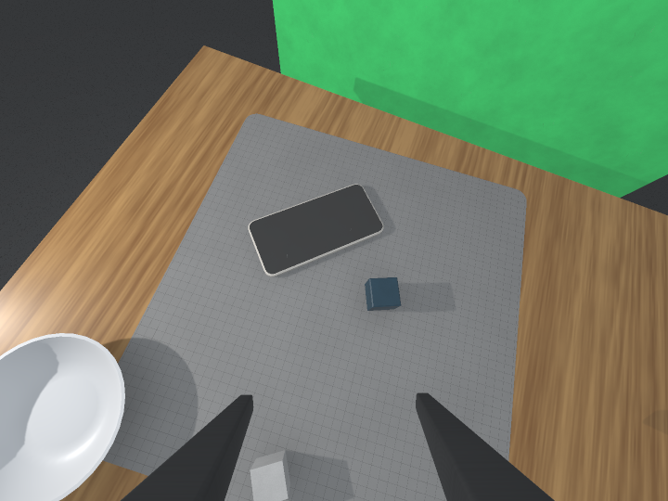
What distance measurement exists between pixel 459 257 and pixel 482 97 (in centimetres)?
43.9

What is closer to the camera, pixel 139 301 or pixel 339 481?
pixel 339 481

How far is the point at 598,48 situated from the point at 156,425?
796 mm

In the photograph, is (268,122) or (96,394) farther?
(268,122)

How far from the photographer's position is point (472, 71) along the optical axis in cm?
56.0

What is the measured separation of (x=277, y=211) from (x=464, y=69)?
1.636 ft

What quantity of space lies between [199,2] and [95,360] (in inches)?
78.31

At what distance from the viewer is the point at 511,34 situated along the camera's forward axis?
0.484m

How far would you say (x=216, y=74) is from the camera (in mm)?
423

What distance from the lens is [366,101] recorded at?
71.6 centimetres

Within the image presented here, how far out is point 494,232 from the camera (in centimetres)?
36.8

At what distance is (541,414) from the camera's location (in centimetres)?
30.1

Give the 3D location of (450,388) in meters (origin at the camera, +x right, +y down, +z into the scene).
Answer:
(0.124, 0.147, 0.303)

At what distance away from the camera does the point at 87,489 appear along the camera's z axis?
0.254m

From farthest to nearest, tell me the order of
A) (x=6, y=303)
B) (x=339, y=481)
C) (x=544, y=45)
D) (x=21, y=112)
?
(x=21, y=112) > (x=544, y=45) > (x=6, y=303) > (x=339, y=481)

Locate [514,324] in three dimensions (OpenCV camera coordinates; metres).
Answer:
(0.210, 0.086, 0.330)

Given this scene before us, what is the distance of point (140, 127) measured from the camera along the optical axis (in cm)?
38.3
